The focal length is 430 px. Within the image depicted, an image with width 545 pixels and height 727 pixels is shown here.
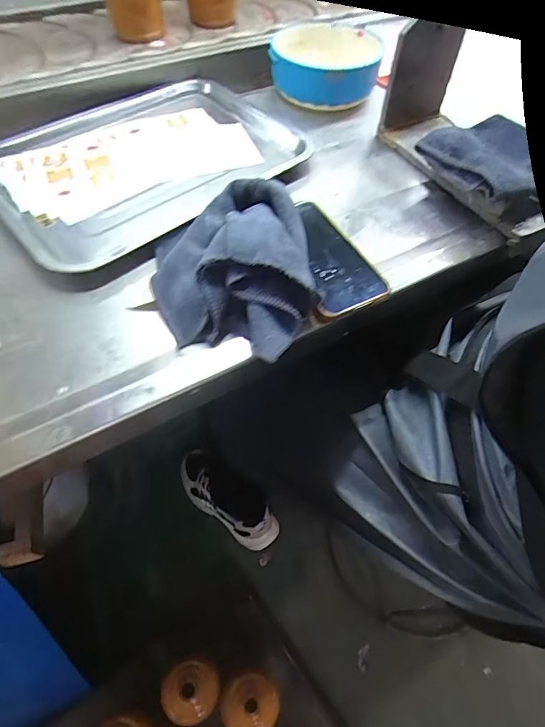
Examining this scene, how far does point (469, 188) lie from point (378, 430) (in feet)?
0.914

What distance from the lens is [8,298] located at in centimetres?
40.3

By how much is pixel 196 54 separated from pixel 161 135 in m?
0.149

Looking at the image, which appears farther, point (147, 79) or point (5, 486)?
point (147, 79)

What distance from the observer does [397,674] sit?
2.787 ft

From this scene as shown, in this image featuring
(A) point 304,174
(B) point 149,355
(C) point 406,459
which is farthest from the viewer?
(A) point 304,174

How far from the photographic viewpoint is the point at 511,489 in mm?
336

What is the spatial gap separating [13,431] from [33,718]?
0.663 meters

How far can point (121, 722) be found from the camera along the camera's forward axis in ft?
1.892

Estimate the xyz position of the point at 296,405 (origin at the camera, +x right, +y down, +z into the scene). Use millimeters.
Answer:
(31, 55, 560)

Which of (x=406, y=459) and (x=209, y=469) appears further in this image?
(x=209, y=469)

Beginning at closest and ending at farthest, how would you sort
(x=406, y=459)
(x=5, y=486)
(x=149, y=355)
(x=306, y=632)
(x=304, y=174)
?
(x=5, y=486) < (x=149, y=355) < (x=406, y=459) < (x=304, y=174) < (x=306, y=632)

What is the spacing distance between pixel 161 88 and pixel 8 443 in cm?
55.3

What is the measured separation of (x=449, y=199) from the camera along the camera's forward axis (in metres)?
0.527

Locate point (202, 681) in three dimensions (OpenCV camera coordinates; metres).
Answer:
(-0.096, 0.439, 0.592)

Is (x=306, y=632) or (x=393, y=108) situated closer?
(x=393, y=108)

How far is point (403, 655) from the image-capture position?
86.7 centimetres

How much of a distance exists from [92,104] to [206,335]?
42.8 centimetres

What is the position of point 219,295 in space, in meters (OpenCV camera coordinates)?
(-0.046, -0.059, 0.368)

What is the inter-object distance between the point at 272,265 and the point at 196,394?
12.6cm

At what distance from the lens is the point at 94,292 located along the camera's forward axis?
0.412 m

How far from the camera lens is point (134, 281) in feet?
1.384

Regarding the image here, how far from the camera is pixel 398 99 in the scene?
56.9 cm
